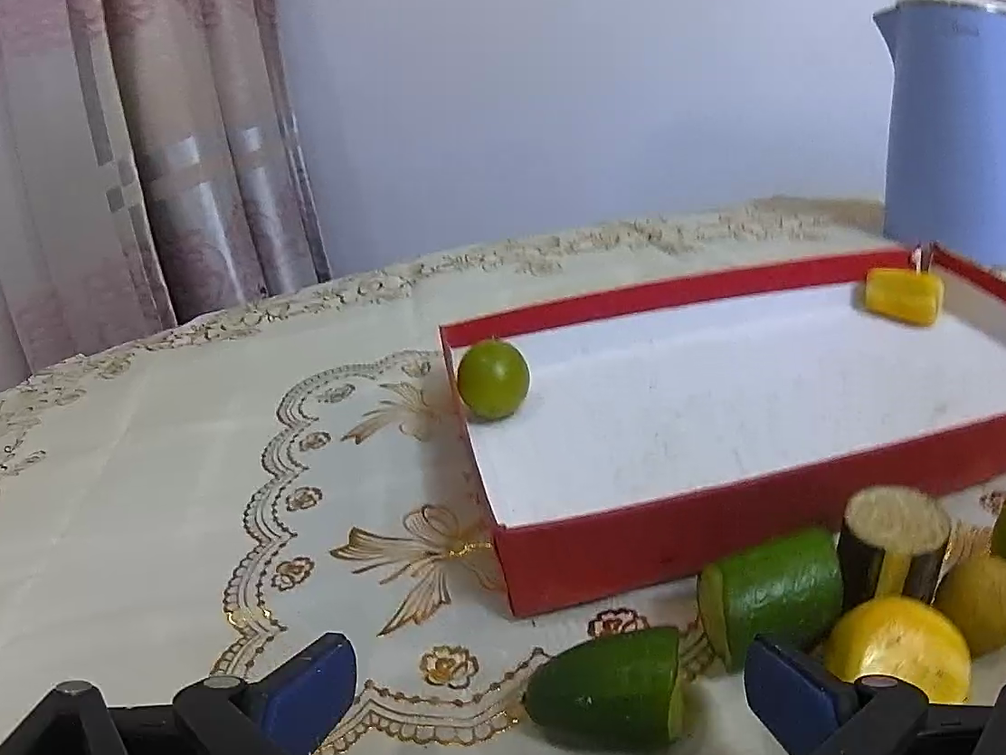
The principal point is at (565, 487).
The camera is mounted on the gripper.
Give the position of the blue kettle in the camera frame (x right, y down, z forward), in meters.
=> 0.342, -0.242, 0.435
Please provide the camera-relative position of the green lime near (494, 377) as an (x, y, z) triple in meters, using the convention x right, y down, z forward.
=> -0.026, -0.045, 0.300
